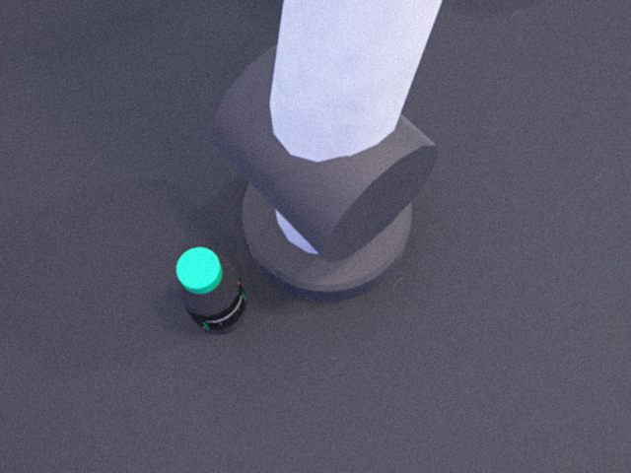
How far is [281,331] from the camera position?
59.8 centimetres

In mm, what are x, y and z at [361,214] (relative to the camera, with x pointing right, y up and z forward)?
(29, 14, 472)

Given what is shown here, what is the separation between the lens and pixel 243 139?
47.9cm

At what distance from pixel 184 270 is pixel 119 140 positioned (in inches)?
8.21

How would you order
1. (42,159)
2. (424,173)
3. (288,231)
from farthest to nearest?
(42,159) → (288,231) → (424,173)

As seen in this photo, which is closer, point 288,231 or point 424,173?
point 424,173

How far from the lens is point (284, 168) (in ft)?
1.523

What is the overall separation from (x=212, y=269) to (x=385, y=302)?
16.0cm

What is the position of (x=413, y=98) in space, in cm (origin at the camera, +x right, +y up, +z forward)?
(8.9, 12.6, 67.5)

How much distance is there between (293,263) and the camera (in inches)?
22.93

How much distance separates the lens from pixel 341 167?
1.466 ft

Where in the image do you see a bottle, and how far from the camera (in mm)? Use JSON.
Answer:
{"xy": [210, 291], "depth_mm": 524}

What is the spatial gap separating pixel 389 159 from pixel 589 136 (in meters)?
0.289

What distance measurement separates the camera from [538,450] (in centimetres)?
55.8

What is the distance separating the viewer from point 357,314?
60.1 centimetres

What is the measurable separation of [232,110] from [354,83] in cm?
11.4

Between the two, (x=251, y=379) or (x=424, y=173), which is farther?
(x=251, y=379)

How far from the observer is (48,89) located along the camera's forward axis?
2.272 feet
